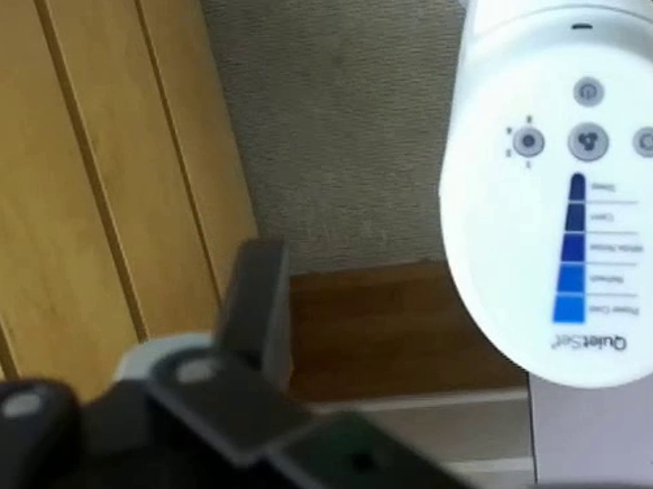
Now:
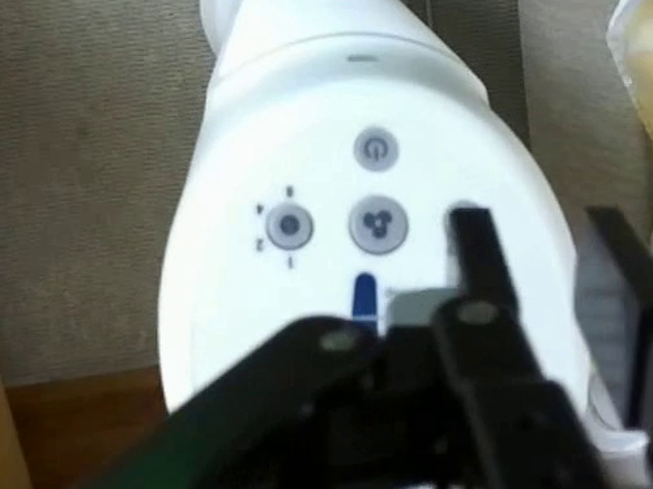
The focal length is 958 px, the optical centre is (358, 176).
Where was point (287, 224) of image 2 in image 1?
[527, 140]
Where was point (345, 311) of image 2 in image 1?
[564, 197]
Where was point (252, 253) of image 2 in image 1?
[503, 158]
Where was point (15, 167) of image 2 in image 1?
[280, 93]
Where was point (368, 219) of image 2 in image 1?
[582, 138]
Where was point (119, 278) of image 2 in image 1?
[366, 190]
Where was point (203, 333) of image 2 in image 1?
[471, 208]
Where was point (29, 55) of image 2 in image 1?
out of view
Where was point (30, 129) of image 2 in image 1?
[294, 60]
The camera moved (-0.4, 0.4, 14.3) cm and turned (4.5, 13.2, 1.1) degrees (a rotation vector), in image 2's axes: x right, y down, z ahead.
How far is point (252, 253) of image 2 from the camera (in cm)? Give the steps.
Same point in image 1: (503, 158)
Lens distortion: small
With the camera's turn undone = (503, 158) rotated by (-4.5, -13.2, -1.1) degrees = (281, 233)
Parallax in x = 281 - 252 = 29 px
Pixels from centre = 281 - 358 = -77 px
Depth = (focal length * move right - pixels from centre * move ahead) / parallax = (958 * (-0.4) - (-77) * 14.3) / 29 = (-383.2 - (-1101.1)) / 29 = 717.9 / 29 = 24.8 cm
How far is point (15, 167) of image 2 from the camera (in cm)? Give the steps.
Same point in image 1: (280, 93)
Lens distortion: small
With the camera's turn undone = (280, 93) rotated by (-4.5, -13.2, -1.1) degrees = (49, 170)
Parallax in x = 49 - 15 = 34 px
Pixels from centre = 49 - 358 = -309 px
Depth = (focal length * move right - pixels from centre * move ahead) / parallax = (958 * (-0.4) - (-309) * 14.3) / 34 = (-383.2 - (-4418.7)) / 34 = 4035.5 / 34 = 118.7 cm
